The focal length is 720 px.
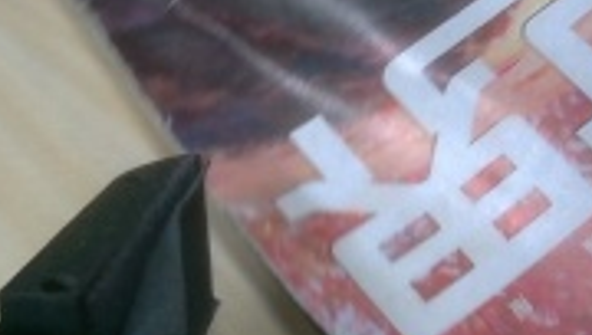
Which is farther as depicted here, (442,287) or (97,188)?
(97,188)

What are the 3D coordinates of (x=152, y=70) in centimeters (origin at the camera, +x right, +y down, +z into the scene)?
(-2.2, -1.6, 11.7)

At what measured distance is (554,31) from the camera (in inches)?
4.01

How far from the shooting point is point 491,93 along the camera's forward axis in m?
0.100

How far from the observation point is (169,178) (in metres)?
0.085

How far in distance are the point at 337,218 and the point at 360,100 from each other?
0.018 metres

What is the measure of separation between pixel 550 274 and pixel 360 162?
1.16 inches

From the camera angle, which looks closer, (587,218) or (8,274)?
(587,218)

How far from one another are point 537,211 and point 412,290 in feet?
0.064

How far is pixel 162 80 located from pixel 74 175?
1.12 inches

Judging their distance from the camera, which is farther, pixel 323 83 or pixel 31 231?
pixel 31 231

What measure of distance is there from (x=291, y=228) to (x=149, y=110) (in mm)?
34

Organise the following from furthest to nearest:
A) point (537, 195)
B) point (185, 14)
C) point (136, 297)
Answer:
point (185, 14), point (537, 195), point (136, 297)

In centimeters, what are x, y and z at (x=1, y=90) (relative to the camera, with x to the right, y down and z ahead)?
(-5.5, -1.5, 14.2)

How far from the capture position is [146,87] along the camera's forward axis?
12.0 cm

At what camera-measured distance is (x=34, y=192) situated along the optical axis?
0.131 meters

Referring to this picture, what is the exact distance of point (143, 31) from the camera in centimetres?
12.6

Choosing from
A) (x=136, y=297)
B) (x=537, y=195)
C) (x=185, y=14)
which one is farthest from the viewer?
(x=185, y=14)

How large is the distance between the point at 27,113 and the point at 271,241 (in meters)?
0.063

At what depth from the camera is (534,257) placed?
3.52 inches

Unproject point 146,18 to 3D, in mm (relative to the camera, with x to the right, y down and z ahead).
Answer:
(-26, -26, 128)

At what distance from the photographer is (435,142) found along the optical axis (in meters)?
0.098

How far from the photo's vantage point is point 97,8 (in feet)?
0.455
